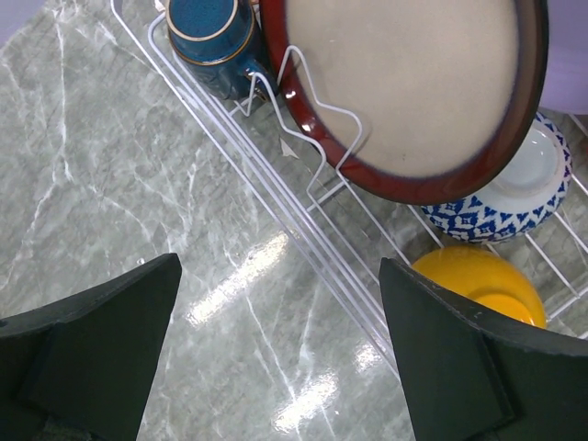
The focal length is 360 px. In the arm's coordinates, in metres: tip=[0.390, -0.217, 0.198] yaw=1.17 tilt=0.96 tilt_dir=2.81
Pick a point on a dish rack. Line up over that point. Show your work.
Dish rack: pixel (309, 210)
Where the gripper would land: (308, 258)
Error right in the image ≈ 0.000 m
Error up in the image ≈ 0.043 m
Image right, in the arm's axes = (cos(yaw), sin(yaw)) = (cos(1.17), sin(1.17)) = (0.390, 0.921)
Image up, in the arm's axes = (-sin(yaw), cos(yaw)) = (-0.921, 0.390)
Move = error right · image right + error up · image up = 0.000 · (0.390, 0.921) + 0.043 · (-0.921, 0.390) = (-0.040, 0.017) m
Target = tip + move = (0.390, -0.217) + (-0.040, 0.017) = (0.350, -0.200) m
Distance to move = √((-0.040)² + 0.017²) = 0.043 m
Already lined up (within 0.02 m)? 0.043 ≥ 0.02, so no
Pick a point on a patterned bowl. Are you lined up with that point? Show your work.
Patterned bowl: pixel (529, 188)
Where the gripper would land: (308, 258)
Error right in the image ≈ 0.156 m
Error up in the image ≈ 0.051 m
Image right, in the arm's axes = (cos(yaw), sin(yaw)) = (cos(1.17), sin(1.17)) = (0.390, 0.921)
Image up, in the arm's axes = (-sin(yaw), cos(yaw)) = (-0.921, 0.390)
Move = error right · image right + error up · image up = 0.156 · (0.390, 0.921) + 0.051 · (-0.921, 0.390) = (0.014, 0.164) m
Target = tip + move = (0.390, -0.217) + (0.014, 0.164) = (0.404, -0.053) m
Distance to move = √(0.014² + 0.164²) = 0.165 m
Lined up (within 0.02 m)? 0.165 ≥ 0.02, so no
